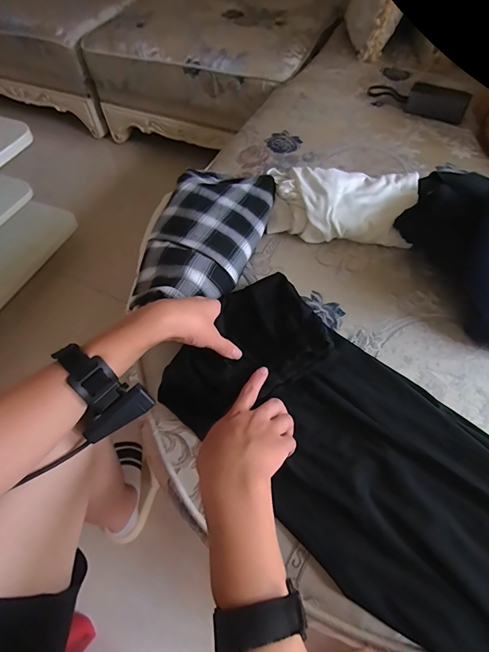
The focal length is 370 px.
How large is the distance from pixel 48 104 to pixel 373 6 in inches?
48.92

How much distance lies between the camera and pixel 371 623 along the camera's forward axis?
0.37m

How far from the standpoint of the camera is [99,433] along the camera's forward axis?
0.36 meters

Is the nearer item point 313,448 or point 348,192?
point 313,448

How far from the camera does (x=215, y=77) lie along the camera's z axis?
1101 mm

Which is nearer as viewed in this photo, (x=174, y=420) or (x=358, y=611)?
(x=358, y=611)

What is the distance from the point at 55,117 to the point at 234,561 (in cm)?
175.4

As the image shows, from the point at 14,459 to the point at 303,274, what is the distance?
45.0cm

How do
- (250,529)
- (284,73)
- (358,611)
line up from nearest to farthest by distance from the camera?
(250,529)
(358,611)
(284,73)

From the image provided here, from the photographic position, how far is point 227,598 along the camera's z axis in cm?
24.7

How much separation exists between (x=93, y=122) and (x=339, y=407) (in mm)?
1537

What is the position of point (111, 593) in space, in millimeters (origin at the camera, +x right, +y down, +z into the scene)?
(-254, 510, 699)

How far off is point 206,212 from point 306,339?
268mm

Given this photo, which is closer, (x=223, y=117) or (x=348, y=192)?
(x=348, y=192)

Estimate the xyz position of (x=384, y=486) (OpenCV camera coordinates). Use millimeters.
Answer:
(155, 177, 404)

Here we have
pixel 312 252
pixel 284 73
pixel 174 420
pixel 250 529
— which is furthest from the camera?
pixel 284 73

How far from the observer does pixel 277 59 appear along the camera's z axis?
1074 mm

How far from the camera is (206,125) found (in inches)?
49.15

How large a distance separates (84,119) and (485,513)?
5.696ft

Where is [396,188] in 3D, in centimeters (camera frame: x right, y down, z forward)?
(26.3, -23.9, 63.4)

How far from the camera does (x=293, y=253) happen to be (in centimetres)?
61.8

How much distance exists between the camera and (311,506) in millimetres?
411

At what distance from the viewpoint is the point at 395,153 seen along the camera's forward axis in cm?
77.0
